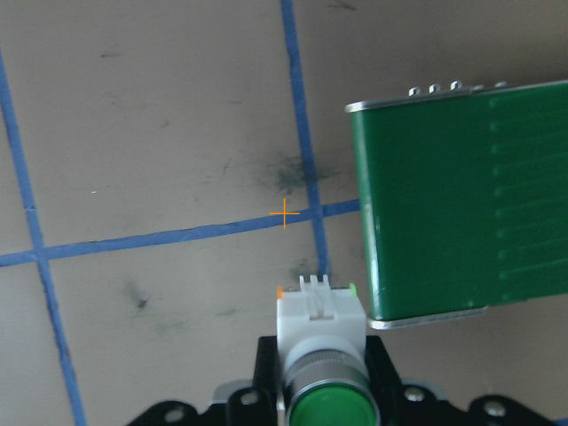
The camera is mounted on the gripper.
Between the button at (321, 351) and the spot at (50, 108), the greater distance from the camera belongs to the spot at (50, 108).
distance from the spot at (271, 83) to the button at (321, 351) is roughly two hundred fifty-six millimetres
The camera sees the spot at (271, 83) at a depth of three hundred thirty-eight millimetres.
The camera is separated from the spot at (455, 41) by three hundred thirty-six millimetres.
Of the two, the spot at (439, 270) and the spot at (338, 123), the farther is the spot at (338, 123).
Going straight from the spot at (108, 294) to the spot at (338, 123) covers two hundred forty-eight millimetres.
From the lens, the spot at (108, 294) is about three hundred sixty-one millimetres away.
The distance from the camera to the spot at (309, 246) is three hundred fifty-eight millimetres.
